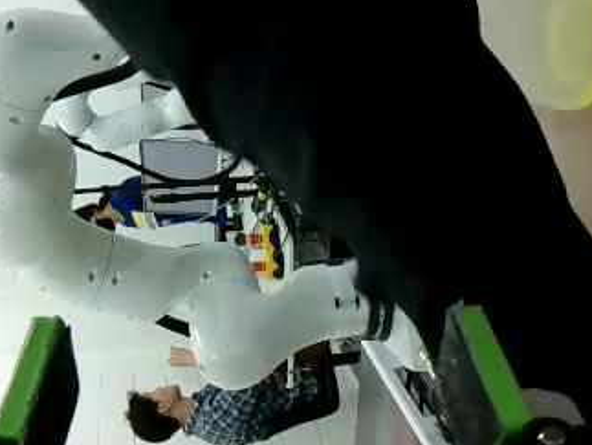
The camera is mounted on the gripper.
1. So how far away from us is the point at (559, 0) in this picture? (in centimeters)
It's 44.9 cm away.
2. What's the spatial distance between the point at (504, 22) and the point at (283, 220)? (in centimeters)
Just about 162.2 cm.
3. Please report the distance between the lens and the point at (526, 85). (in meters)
Maybe 0.509 m.
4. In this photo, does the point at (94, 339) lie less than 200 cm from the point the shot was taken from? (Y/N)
N
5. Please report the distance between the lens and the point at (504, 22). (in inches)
Close to 20.8 in.
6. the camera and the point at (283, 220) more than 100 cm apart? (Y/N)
Y
